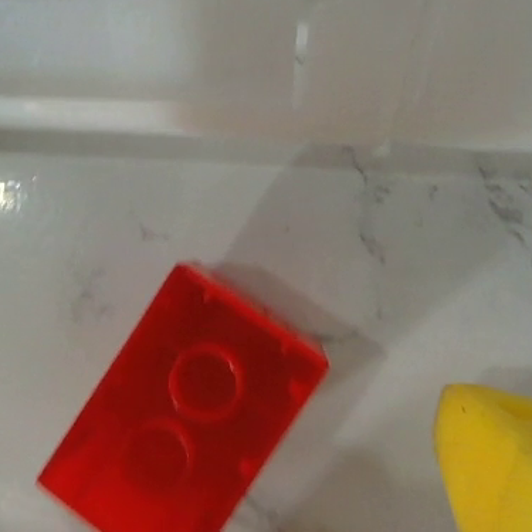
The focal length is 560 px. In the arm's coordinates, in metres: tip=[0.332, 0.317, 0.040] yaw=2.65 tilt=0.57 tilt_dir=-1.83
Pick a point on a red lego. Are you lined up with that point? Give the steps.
Red lego: pixel (209, 382)
Where the gripper would land: (209, 403)
Gap right in the image: about -0.001 m
Gap up in the image: about 0.003 m
Image right, in the arm's axes = (cos(yaw), sin(yaw)) = (cos(2.65), sin(2.65)) = (-0.882, 0.472)
Image up, in the arm's axes = (-sin(yaw), cos(yaw)) = (-0.472, -0.882)
Move = gap right * image right + gap up * image up = -0.001 * (-0.882, 0.472) + 0.003 * (-0.472, -0.882) = (-0.001, -0.003) m
Goal = tip + move = (0.332, 0.317) + (-0.001, -0.003) = (0.331, 0.314) m
Distance to move = sqrt((-0.001)^2 + (-0.003)^2) = 0.003 m
Lined up (within 0.02 m)? 0.003 < 0.02, so yes
